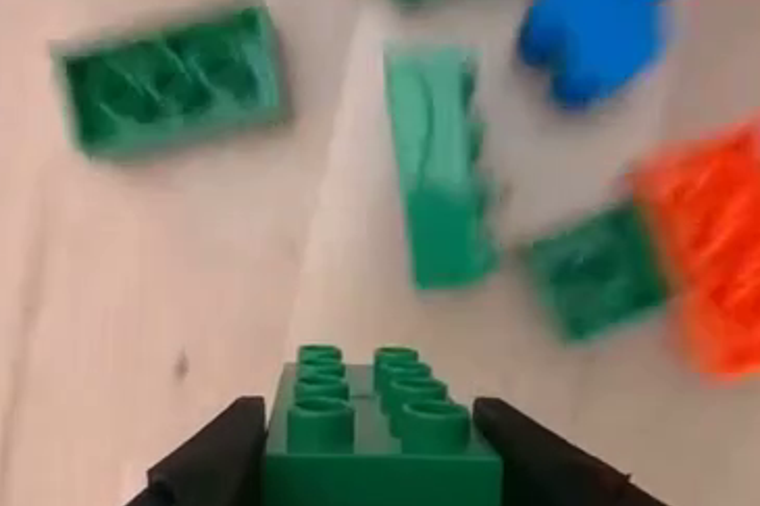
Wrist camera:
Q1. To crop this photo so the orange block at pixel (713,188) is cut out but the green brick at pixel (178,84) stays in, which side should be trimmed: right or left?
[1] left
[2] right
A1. 2

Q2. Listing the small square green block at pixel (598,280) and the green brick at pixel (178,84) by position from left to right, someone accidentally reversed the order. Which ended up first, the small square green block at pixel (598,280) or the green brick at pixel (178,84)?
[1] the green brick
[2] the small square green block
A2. 2

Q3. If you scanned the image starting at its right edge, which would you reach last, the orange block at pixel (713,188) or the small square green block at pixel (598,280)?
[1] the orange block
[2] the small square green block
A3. 2

